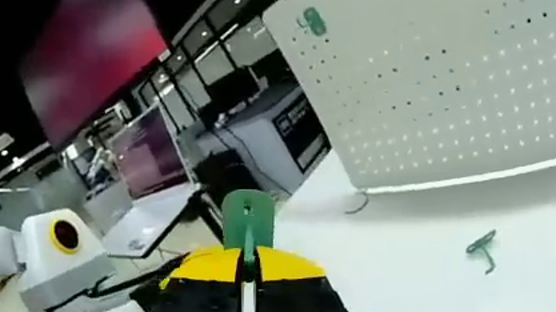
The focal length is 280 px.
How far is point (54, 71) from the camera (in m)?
0.676
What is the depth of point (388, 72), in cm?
35.6
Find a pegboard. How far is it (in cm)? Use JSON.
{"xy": [486, 42], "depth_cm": 23.8}
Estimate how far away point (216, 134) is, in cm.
280.3
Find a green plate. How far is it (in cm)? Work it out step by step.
Location: (248, 219)
Edges: (223, 228), (274, 228)
Apparent size = 274 − 223 = 51 px
Physical size ≈ 2.5 cm
Distance from the camera = focal length × physical size / apparent size = 280 × 2.5 / 51 = 13.7 cm
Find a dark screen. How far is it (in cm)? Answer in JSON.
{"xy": [91, 62], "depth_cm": 62.5}
